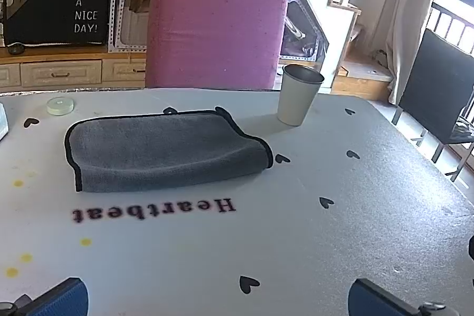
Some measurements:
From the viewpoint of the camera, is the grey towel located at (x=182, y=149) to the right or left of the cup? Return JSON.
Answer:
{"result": "left"}
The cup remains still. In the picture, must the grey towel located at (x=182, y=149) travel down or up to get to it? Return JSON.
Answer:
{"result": "up"}
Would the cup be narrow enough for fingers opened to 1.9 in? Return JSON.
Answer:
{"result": false}
